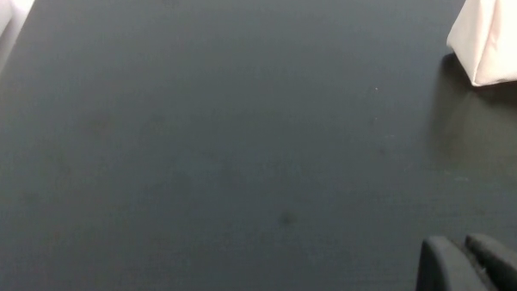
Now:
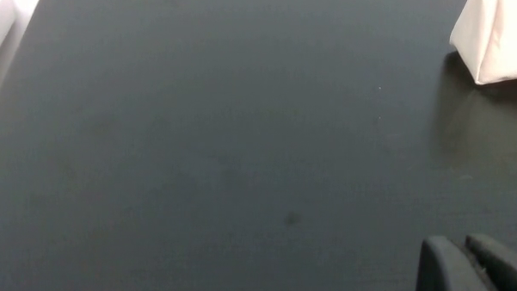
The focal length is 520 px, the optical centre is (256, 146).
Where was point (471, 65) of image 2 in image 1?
[468, 67]
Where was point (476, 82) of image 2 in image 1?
[473, 83]
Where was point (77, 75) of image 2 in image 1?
[73, 72]
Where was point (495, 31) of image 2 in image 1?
[493, 33]
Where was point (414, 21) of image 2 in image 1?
[411, 23]
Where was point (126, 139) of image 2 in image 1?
[122, 138]
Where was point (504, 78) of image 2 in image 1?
[501, 80]
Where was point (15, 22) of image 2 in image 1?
[12, 20]
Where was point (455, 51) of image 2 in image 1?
[452, 53]
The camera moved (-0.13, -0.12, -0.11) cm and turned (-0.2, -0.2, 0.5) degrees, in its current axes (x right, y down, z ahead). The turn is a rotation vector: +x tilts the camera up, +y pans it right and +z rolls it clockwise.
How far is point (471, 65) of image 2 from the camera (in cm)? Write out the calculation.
Same point in image 1: (468, 67)
Lens distortion: small
With the camera's turn undone = (468, 67) rotated by (0.2, 0.2, -0.5) degrees = (470, 63)
Disparity in y = 63 - 65 = -2 px, too small to triangulate
Depth by eye ≈ 39.1 cm
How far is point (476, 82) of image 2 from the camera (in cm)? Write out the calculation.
Same point in image 1: (473, 83)
Lens distortion: small
With the camera's turn undone = (473, 83) rotated by (0.2, 0.2, -0.5) degrees = (475, 79)
Disparity in y = 79 - 82 = -3 px, too small to triangulate
Depth by eye ≈ 39.0 cm
